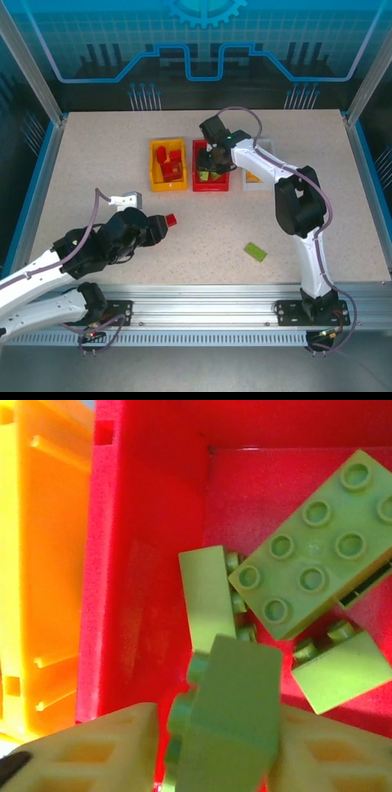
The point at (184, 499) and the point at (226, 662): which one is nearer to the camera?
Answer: The point at (226, 662), by the look of it.
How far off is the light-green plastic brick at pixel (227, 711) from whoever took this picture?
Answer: It's roughly 2.7 inches from the lens.
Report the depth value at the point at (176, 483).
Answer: About 5.0 inches.
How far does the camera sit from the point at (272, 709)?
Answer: The point at (272, 709) sits about 2.7 inches away.
